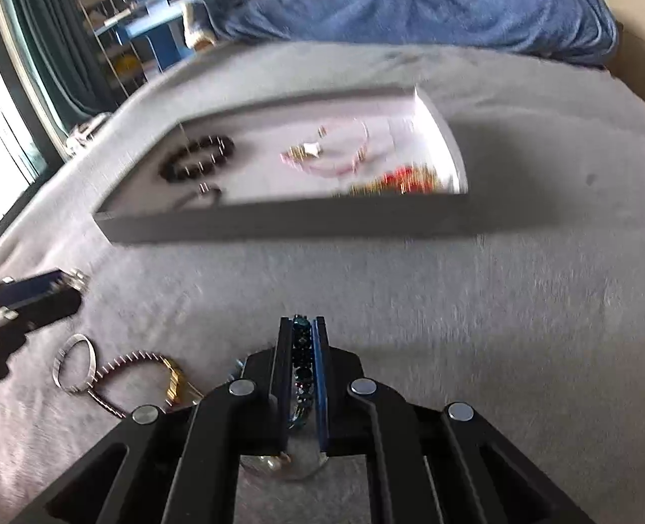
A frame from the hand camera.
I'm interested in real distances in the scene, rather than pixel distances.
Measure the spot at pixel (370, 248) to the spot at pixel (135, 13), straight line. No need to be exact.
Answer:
179 cm
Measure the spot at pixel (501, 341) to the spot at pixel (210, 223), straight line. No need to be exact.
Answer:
20 cm
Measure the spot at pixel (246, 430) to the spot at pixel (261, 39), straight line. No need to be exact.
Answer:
106 cm
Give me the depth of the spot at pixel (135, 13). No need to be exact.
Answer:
98 cm
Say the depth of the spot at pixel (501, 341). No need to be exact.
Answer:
14 cm
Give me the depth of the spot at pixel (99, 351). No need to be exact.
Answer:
17 cm
